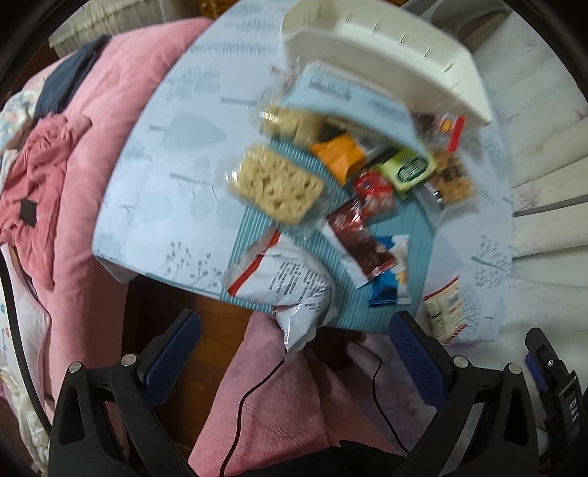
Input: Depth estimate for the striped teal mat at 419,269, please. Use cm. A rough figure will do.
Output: Around 24 cm.
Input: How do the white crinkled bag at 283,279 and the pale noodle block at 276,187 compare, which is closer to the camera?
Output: The white crinkled bag.
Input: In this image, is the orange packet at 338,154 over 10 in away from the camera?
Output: Nope.
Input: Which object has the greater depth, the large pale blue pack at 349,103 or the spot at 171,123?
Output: The farther one is the spot at 171,123.
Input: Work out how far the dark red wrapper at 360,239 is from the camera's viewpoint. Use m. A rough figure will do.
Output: Close to 0.21 m.
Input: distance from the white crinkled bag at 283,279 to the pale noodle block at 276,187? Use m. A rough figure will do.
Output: Somewhere around 0.09 m.
